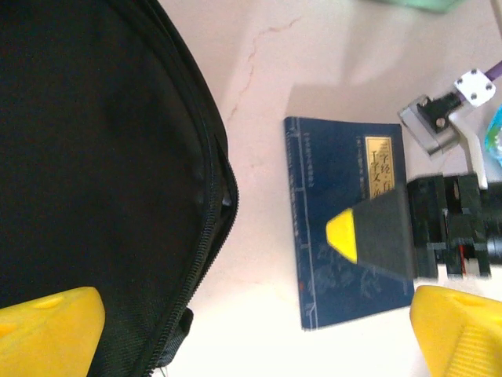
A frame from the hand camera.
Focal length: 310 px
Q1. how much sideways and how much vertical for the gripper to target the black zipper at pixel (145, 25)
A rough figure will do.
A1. Left by 3 inches, then up by 3 inches.

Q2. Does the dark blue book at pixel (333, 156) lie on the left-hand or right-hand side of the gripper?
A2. Right.

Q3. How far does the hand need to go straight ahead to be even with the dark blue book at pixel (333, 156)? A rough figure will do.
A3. Around 8 inches.

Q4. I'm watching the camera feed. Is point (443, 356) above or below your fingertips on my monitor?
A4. Point (443, 356) appears below the fingertips in the picture.

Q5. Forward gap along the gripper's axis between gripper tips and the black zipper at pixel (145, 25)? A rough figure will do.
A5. Around 6 inches.

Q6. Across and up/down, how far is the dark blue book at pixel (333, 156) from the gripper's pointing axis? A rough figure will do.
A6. Right by 3 inches, then down by 1 inch.

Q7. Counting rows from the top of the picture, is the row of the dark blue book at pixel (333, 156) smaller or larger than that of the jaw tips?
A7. The row number is smaller for the dark blue book at pixel (333, 156).

